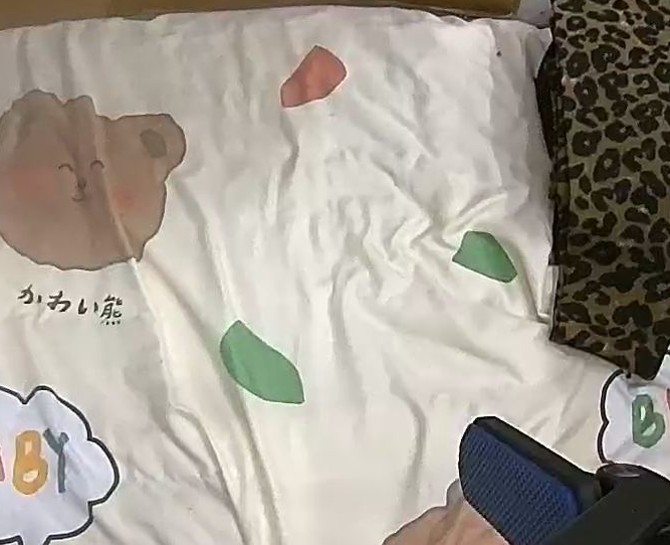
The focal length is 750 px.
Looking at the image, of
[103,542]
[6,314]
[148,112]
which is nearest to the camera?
[103,542]

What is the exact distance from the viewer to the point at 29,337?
0.586 m

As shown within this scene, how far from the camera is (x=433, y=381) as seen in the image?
1.843 feet

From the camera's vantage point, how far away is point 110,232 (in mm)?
631

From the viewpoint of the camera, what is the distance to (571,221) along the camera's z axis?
1.891 ft

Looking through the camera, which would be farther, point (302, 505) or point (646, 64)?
point (646, 64)

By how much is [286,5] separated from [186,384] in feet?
1.427

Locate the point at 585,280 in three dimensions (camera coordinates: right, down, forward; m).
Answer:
(0.203, 0.007, 0.582)

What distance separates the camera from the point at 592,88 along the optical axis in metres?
0.597

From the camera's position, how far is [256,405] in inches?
21.80

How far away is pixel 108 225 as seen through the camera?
2.081ft

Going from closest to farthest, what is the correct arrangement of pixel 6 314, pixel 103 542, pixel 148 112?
pixel 103 542, pixel 6 314, pixel 148 112

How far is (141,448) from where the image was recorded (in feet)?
1.775

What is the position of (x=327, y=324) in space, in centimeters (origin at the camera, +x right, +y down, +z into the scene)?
(-0.5, 4.1, 58.9)

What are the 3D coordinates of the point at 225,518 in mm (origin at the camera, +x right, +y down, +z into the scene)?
(-75, 177, 512)

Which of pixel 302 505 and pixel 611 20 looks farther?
pixel 611 20

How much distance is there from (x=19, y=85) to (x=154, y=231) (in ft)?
0.795

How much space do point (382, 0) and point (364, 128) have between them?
0.173 metres

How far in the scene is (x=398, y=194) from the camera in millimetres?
647

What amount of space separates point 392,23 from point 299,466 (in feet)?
1.455

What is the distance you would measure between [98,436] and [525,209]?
1.295 feet

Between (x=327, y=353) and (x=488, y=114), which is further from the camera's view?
(x=488, y=114)

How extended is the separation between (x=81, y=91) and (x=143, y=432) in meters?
0.360
